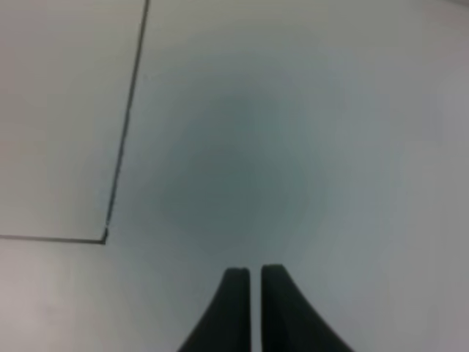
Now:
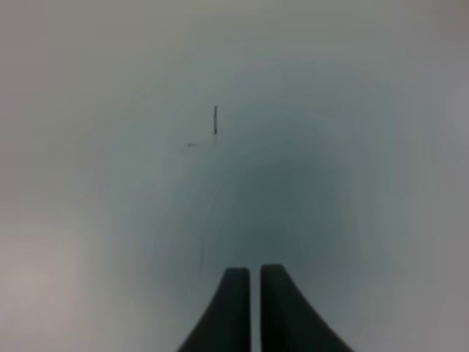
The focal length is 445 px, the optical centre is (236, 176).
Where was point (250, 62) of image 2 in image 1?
out of view
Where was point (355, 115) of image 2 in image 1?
out of view
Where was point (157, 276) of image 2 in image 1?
out of view
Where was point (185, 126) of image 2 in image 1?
out of view
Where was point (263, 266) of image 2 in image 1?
on the gripper
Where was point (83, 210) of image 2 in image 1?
out of view
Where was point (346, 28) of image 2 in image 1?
out of view
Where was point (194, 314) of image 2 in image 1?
out of view
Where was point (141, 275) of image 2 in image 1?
out of view
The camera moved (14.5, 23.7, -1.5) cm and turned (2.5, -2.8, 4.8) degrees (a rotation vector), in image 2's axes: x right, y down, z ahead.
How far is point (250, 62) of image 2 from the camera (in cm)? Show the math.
Same point in image 1: out of view, so can't triangulate
Depth ≈ 33.1 cm
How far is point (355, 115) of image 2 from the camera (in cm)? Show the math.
Same point in image 1: out of view, so can't triangulate
Depth ≈ 34.5 cm
